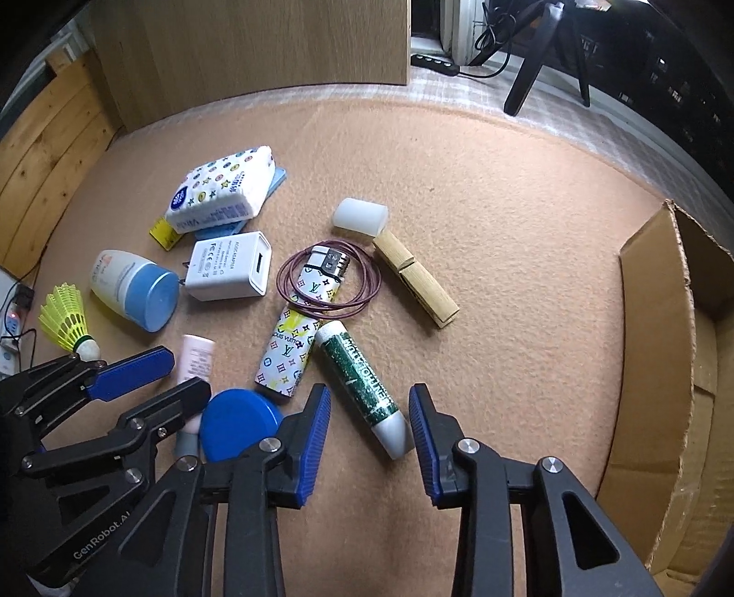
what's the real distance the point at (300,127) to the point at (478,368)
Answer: Around 24.8 cm
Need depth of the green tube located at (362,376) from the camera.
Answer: Around 12.4 cm
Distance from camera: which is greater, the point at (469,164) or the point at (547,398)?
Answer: The point at (469,164)
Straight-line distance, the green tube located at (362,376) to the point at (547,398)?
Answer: Around 9.9 cm
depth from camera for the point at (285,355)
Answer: Around 13.5 cm
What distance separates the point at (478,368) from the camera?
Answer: Around 13.4 cm
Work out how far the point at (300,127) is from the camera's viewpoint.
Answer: Around 21.3 cm
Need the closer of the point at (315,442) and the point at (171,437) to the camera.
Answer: The point at (315,442)
